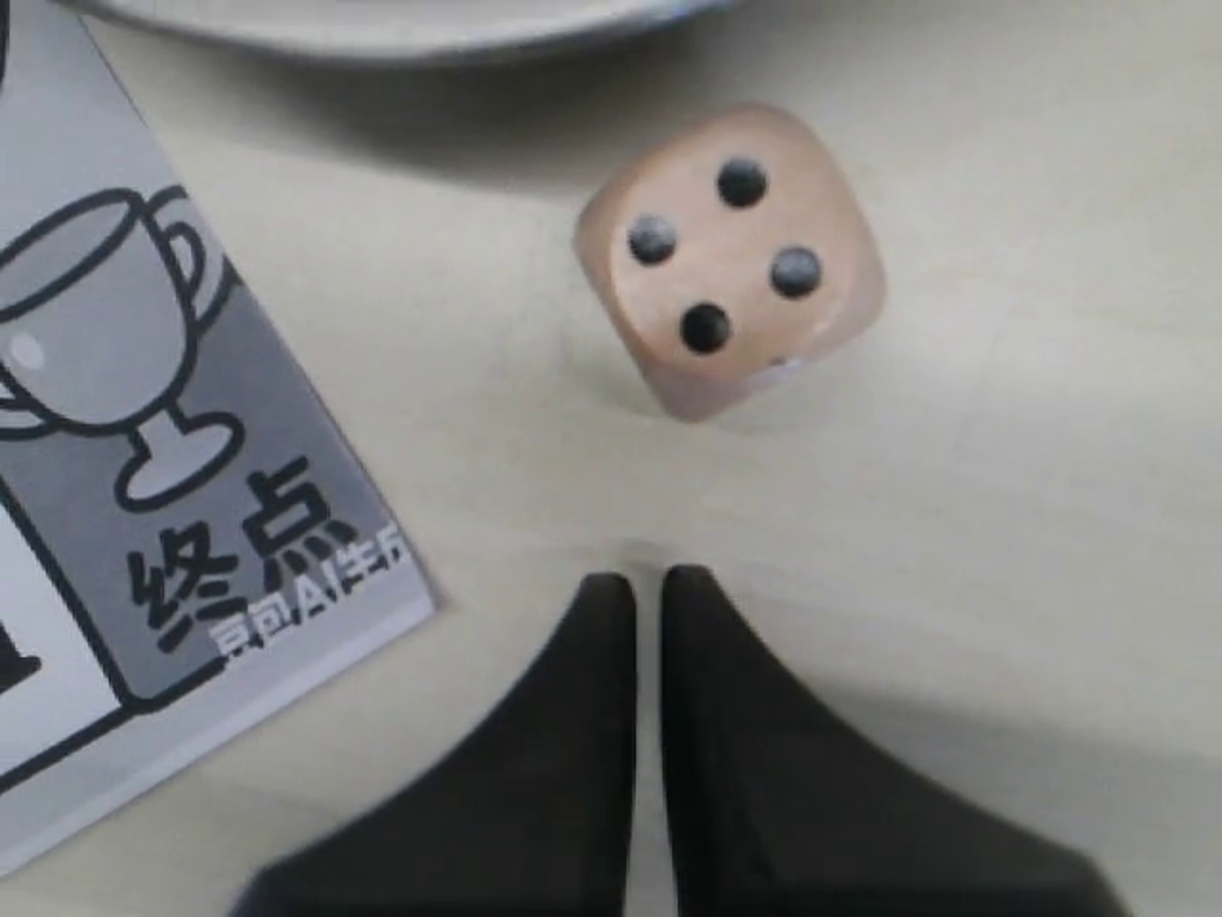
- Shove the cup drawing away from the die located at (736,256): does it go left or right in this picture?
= left
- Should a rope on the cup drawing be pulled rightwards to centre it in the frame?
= yes
